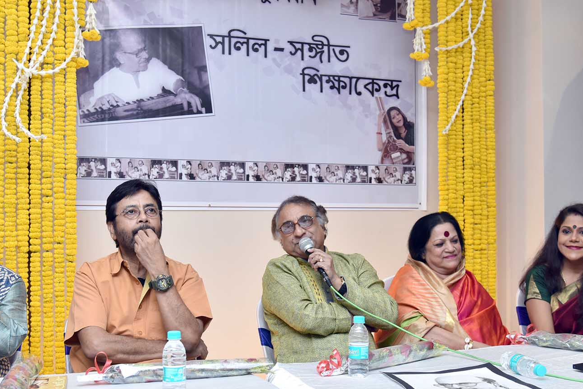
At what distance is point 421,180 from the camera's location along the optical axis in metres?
4.43

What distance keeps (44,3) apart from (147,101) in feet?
2.55

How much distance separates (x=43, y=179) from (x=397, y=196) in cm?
227

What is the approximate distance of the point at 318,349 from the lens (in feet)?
8.49

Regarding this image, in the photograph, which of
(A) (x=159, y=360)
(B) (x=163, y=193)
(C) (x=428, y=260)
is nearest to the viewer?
(A) (x=159, y=360)

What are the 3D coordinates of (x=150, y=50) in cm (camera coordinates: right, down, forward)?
(-84, -85, 378)

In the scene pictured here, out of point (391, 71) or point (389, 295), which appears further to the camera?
point (391, 71)

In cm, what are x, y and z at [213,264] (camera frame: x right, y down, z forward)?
(-49, 44, 400)

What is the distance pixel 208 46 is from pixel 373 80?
3.75 ft

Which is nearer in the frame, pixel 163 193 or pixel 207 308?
pixel 207 308

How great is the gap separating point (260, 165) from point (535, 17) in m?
1.99

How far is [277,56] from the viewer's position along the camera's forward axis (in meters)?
4.11

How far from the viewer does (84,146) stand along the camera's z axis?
364 centimetres

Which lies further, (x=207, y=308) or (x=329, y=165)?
(x=329, y=165)

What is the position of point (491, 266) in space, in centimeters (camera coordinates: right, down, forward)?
(128, 47, 416)

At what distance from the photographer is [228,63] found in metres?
3.97

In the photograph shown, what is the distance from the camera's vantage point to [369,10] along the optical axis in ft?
14.2

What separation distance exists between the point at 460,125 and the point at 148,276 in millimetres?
2398

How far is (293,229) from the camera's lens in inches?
112

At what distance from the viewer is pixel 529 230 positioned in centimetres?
420

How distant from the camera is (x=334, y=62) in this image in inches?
167

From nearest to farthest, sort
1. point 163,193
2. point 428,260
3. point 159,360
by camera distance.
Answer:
point 159,360 → point 428,260 → point 163,193

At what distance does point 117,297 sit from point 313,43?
7.56ft
